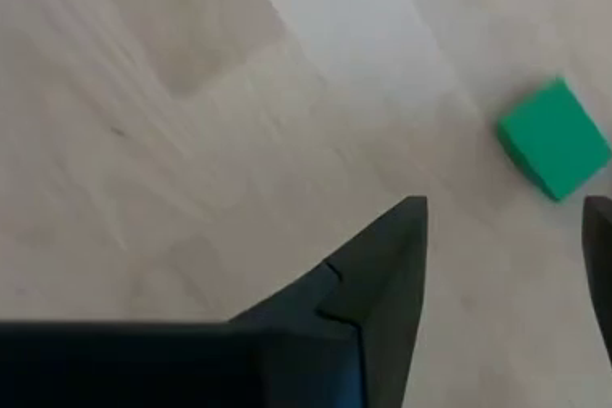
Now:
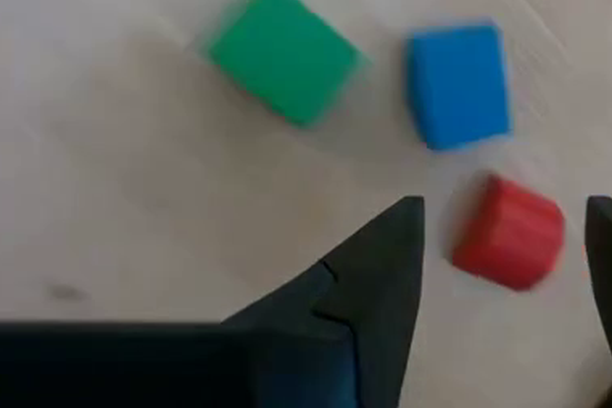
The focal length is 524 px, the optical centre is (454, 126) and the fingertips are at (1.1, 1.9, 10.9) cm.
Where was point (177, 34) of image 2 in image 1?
[473, 107]
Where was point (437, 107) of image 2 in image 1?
out of view
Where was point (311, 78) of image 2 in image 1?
[572, 162]
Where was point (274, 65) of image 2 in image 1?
[550, 147]
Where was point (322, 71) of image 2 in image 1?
[582, 159]
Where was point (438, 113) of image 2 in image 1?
out of view
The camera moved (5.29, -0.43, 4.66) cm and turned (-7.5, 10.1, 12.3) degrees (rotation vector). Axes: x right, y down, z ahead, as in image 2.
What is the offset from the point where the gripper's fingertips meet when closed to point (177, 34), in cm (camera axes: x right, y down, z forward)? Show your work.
In image 1: (473, 107)
Lens distortion: small
Corrected for the turn = (473, 107) rotated by (7.5, -10.1, -12.3) degrees = (368, 44)
Parallax in x = 368 - 177 = 191 px
Pixels from centre = 368 - 454 = -86 px
Depth = (focal length * move right - pixels from centre * move ahead) / parallax = (524 * 5.29 - (-86) * 4.66) / 191 = (2771.96 - (-400.76)) / 191 = 3172.72 / 191 = 16.6 cm
Right of the camera = (x - centre x) * depth / focal length = (177 - 454) * 16.6 / 524 = -8.8 cm
Down from the camera = (y - centre y) * depth / focal length = (34 - 126) * 16.6 / 524 = -2.9 cm
Offset = (right, down, depth) - fingertips = (-8.8, -2.9, 16.6) - (1.1, 1.9, 10.9) = (-9.9, -4.8, 5.7) cm
Would closing now pinch that exact spot? no
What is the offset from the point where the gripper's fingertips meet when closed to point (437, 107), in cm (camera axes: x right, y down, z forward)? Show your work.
In image 1: out of view, so can't triangulate
Estimated depth ~ 17.0 cm
Right of the camera = (x - centre x) * depth / focal length = (437 - 454) * 17.0 / 524 = -0.6 cm
Down from the camera = (y - centre y) * depth / focal length = (107 - 126) * 17.0 / 524 = -0.6 cm
Offset = (right, down, depth) - fingertips = (-0.6, -0.6, 17.0) - (1.1, 1.9, 10.9) = (-1.7, -2.5, 6.1) cm
Would closing now pinch that exact spot? no
